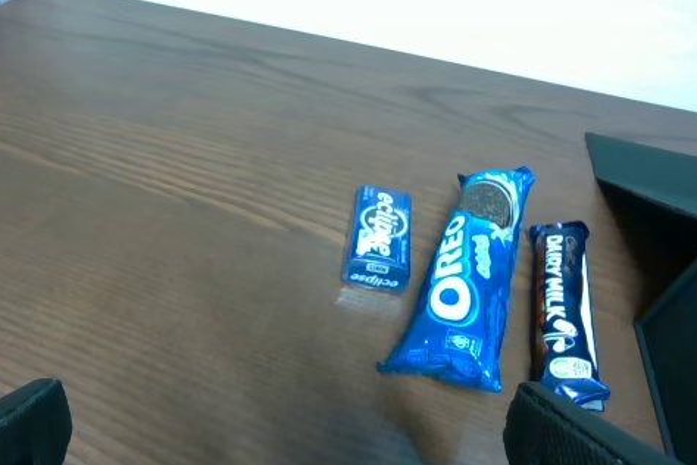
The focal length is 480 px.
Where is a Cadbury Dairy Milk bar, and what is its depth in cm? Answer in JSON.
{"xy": [566, 353], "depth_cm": 24.8}
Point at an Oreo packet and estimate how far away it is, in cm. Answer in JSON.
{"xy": [449, 346], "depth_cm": 23.4}
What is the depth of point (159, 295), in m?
0.286
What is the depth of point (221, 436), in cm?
22.9
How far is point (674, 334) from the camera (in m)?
0.261
